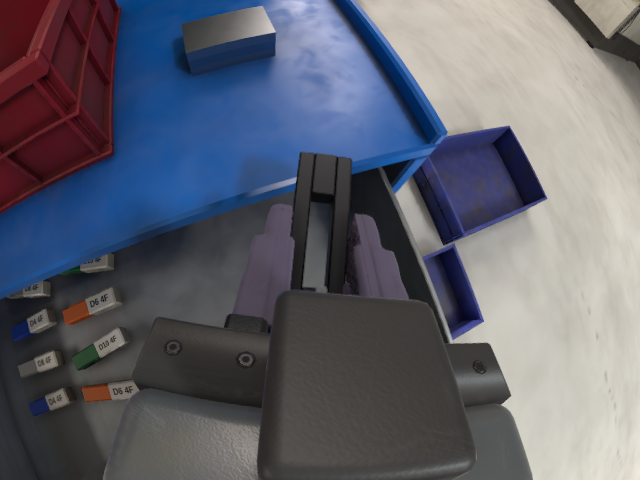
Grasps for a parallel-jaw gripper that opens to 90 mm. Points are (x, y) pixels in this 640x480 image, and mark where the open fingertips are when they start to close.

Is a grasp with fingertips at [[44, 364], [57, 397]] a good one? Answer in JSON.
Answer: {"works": false, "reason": "finger_hits_object"}

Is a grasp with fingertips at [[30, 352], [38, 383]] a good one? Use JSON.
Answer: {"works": true}

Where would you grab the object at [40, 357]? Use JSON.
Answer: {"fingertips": [[39, 348], [47, 378]]}

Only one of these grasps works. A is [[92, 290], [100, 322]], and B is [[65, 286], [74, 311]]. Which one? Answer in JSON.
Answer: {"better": "A", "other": "finger_hits_object"}

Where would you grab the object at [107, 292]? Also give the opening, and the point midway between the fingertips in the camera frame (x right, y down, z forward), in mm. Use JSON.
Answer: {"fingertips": [[89, 291], [98, 323]], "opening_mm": 43, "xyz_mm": [-288, 86, 309]}

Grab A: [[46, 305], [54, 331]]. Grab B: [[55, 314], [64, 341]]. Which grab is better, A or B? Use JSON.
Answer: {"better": "A", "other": "finger_hits_object"}

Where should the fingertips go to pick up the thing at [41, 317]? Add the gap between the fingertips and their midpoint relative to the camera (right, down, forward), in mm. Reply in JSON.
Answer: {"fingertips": [[32, 311], [39, 341]], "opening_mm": 44, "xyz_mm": [-399, 121, 286]}

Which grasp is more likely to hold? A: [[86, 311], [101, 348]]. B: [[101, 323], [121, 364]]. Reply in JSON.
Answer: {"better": "B", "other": "finger_hits_object"}

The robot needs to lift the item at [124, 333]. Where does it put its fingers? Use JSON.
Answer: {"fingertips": [[96, 332], [110, 365]]}

